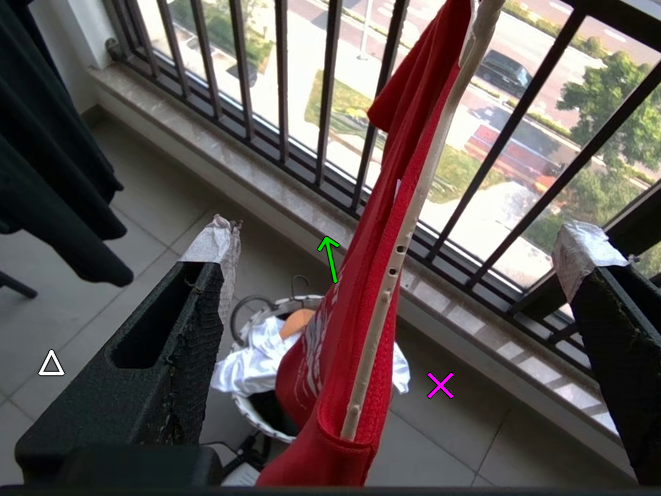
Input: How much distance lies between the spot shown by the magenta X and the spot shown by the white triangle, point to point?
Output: around 102.5 cm
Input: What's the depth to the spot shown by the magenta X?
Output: around 114.6 cm
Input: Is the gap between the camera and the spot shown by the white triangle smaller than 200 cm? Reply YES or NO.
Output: YES
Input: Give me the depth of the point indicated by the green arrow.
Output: around 115.9 cm
